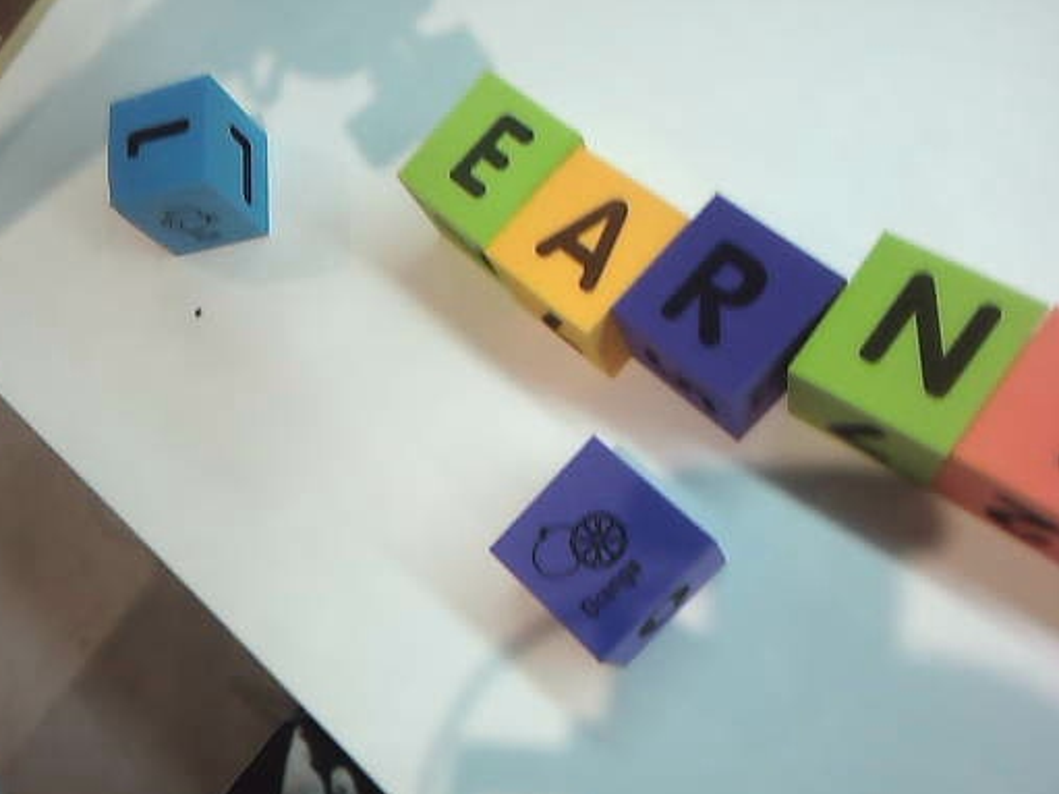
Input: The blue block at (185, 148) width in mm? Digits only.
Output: 71
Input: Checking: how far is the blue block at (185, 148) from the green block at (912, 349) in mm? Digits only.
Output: 293
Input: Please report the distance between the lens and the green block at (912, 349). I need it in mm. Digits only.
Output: 282
